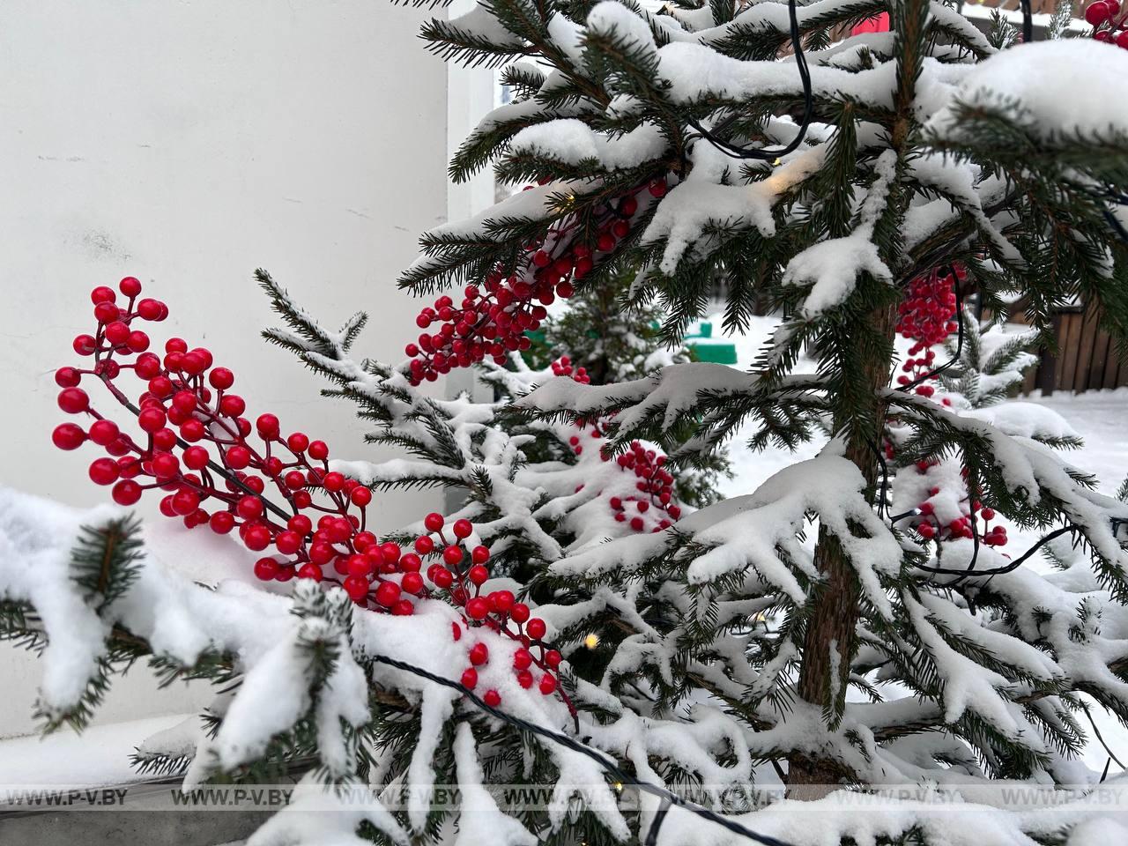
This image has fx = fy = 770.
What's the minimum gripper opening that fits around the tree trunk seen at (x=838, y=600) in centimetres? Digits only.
4.3

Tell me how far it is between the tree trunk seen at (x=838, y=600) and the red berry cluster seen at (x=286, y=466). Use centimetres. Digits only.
50.8

